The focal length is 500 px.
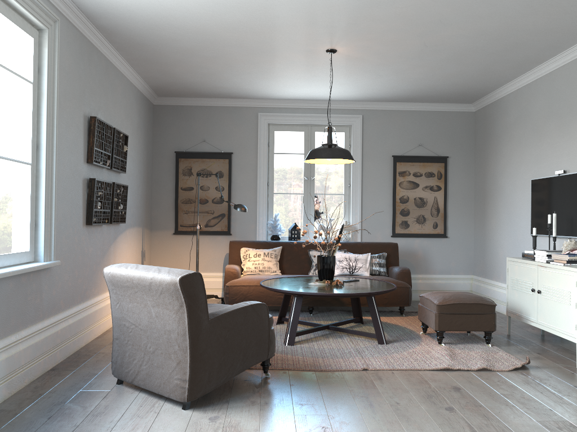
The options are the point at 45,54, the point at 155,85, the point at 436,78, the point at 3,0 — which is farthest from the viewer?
the point at 155,85

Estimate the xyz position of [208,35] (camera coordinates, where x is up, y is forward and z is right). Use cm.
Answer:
(159, 447, -72)

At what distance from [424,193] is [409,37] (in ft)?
9.52

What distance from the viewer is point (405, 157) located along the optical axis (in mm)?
6919

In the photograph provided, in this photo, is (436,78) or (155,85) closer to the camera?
(436,78)

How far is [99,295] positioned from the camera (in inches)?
187

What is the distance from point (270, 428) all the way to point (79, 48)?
339 centimetres

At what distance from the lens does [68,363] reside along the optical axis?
375 cm

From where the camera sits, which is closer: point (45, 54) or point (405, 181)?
point (45, 54)

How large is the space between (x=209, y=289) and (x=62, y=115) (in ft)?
11.6

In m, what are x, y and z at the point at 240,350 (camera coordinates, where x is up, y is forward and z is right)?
(-0.87, 3.15, -0.30)

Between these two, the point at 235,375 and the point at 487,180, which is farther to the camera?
the point at 487,180

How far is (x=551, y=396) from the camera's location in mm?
3158

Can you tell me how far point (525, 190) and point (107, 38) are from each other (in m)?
4.64

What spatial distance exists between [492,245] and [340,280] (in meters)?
2.49

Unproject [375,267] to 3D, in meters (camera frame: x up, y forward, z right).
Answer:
(-0.67, 6.08, 1.06)

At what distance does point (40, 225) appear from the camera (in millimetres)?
3529

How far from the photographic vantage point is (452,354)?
13.3 ft

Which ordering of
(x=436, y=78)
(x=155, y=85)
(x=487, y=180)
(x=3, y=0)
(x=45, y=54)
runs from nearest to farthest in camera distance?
(x=3, y=0) < (x=45, y=54) < (x=436, y=78) < (x=155, y=85) < (x=487, y=180)

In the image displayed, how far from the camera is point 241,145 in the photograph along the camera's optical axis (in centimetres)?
688

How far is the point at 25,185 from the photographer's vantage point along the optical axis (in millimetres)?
3527

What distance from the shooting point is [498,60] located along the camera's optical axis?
5.05 m

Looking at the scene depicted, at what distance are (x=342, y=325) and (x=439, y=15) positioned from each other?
3035mm
